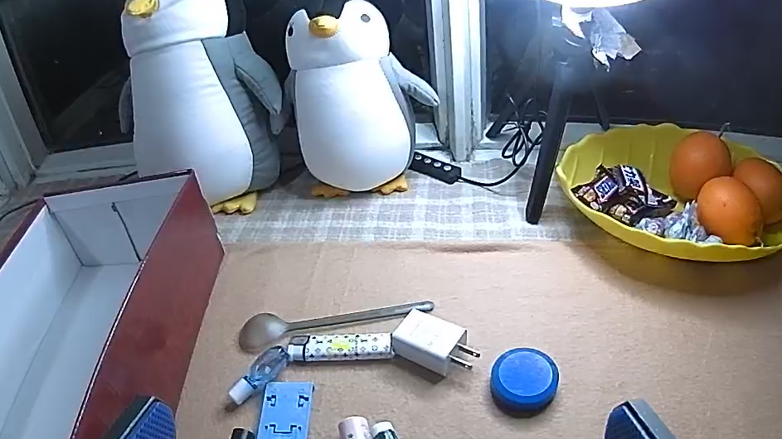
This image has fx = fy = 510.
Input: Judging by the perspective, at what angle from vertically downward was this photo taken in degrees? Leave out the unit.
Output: 52
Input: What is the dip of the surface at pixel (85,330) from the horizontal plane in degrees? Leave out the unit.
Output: 1
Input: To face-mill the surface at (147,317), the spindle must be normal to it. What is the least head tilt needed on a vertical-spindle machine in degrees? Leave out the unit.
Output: 89
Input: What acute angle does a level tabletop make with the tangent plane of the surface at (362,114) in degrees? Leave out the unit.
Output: 74
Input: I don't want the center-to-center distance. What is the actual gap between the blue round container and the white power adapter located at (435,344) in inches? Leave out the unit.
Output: 0.7
